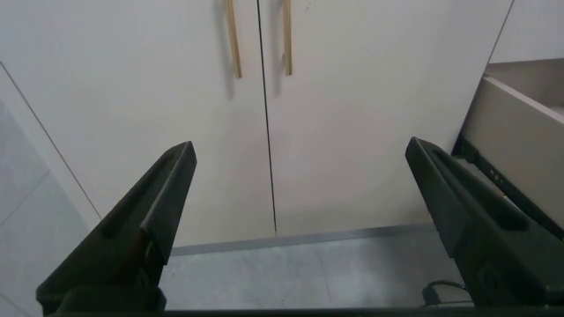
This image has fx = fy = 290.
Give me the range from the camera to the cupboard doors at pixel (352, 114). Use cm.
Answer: About 53.9 cm
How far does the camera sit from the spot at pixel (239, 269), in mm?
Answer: About 794 mm
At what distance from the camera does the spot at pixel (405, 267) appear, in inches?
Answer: About 30.7 in
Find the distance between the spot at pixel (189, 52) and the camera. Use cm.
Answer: About 43.9 cm
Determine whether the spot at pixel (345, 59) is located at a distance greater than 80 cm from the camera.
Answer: No
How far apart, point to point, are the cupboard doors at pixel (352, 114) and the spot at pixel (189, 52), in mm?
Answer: About 301 mm
